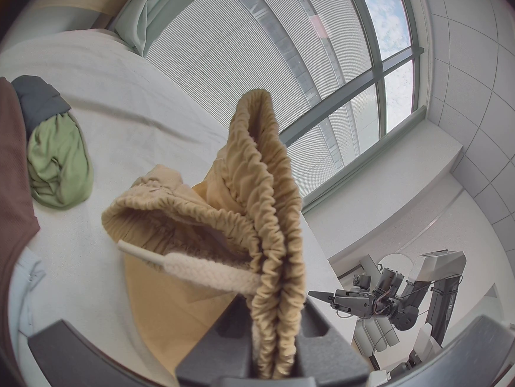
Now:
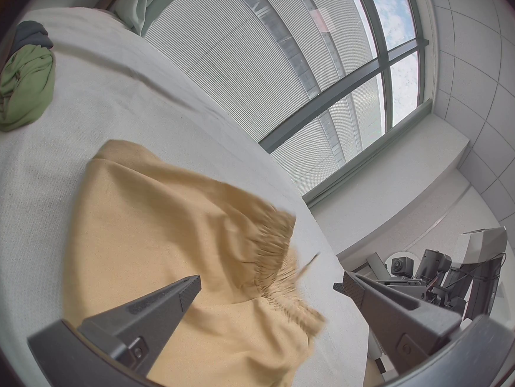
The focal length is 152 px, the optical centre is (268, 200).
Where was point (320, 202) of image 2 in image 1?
[316, 206]
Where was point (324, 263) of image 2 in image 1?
[314, 269]
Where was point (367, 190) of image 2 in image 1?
[361, 195]
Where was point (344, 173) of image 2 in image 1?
[339, 179]
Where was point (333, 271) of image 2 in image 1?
[323, 276]
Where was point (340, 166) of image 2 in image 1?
[338, 169]
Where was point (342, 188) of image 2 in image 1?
[337, 193]
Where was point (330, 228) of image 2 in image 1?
[325, 231]
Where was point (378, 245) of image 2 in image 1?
[370, 247]
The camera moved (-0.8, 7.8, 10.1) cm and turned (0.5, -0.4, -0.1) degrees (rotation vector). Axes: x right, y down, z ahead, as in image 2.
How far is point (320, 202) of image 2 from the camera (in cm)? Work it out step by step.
In image 1: (316, 206)
Lens distortion: small
Corrected for the turn = (316, 206) rotated by (-0.5, 0.4, 0.1) degrees = (317, 207)
Parallax in y = 207 - 202 = 5 px, too small to triangulate
Estimated depth ≈ 204.3 cm
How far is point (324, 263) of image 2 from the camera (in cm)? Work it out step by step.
In image 1: (314, 269)
Lens distortion: too large to triangulate
Estimated depth ≈ 56.0 cm
